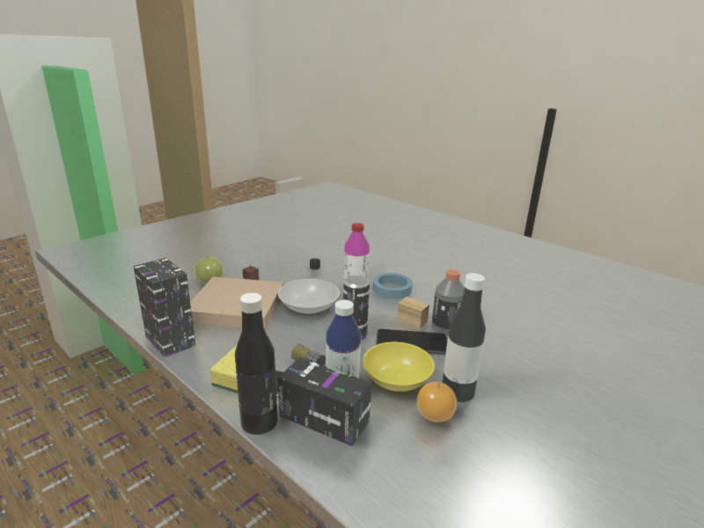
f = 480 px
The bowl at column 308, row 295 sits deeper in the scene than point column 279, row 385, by 403 mm.
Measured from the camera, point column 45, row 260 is 1330 mm away.
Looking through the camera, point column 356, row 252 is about 1149 mm away.
